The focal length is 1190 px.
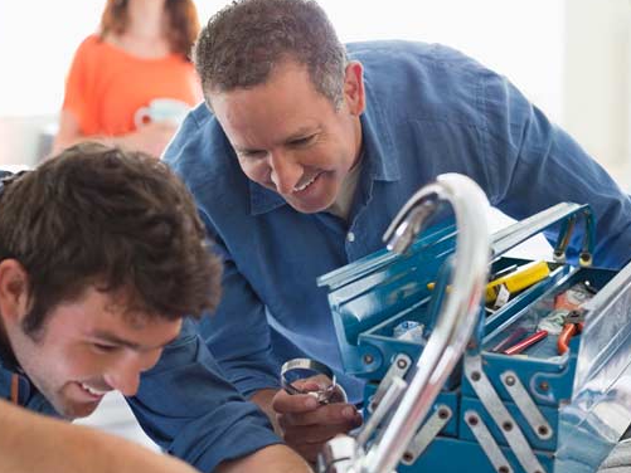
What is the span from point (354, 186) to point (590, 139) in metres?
3.12

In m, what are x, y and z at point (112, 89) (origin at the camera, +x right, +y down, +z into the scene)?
(-0.60, -0.43, 3.53)

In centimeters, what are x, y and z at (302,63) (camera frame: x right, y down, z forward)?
(-1, -20, 141)

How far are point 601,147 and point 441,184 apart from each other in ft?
12.5

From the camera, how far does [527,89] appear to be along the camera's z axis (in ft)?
15.2

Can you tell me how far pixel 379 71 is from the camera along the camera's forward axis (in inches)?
67.1

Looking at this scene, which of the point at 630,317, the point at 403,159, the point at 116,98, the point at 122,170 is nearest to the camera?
the point at 122,170

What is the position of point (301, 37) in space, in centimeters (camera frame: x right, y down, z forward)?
(-2, -24, 142)

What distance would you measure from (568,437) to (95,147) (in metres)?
0.53

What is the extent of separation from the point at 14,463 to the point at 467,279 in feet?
1.21

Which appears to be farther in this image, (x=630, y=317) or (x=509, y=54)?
(x=509, y=54)

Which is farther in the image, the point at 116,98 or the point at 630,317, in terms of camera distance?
the point at 116,98

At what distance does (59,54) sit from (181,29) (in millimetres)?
638

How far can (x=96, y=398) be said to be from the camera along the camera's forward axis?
45.0 inches

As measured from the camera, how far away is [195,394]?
51.4 inches

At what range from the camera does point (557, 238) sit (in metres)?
1.62

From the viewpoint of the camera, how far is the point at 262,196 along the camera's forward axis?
158 cm

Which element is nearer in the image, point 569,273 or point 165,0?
point 569,273

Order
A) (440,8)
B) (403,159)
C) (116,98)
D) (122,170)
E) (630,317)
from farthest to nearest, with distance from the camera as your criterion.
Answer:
(440,8)
(116,98)
(403,159)
(630,317)
(122,170)

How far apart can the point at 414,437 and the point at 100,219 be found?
372mm

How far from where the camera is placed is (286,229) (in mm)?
1608

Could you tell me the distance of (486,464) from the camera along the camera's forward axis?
3.73 feet

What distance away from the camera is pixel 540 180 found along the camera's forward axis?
1696mm
